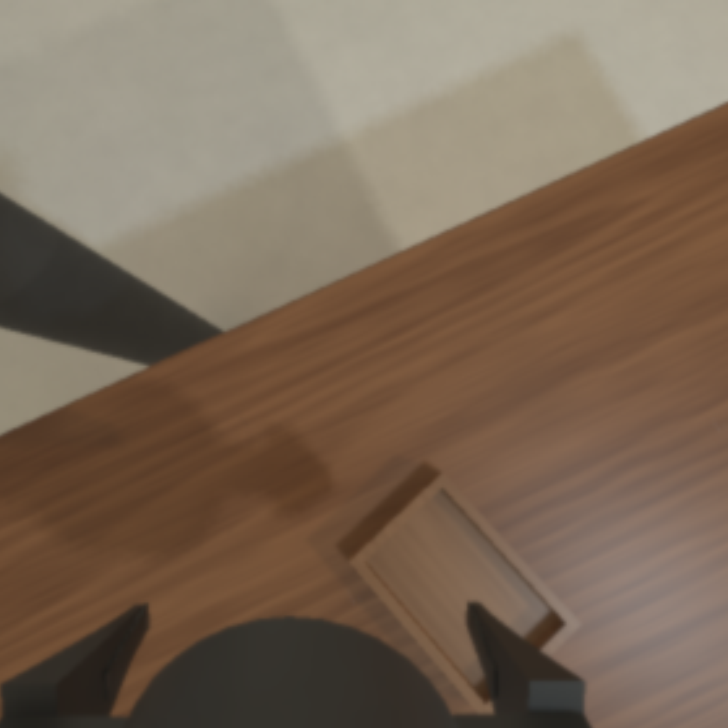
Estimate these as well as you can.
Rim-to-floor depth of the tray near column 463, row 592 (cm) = 1
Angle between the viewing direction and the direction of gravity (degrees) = 6
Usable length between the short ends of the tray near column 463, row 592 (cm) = 7
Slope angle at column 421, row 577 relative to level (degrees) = 0
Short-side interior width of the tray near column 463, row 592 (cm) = 5
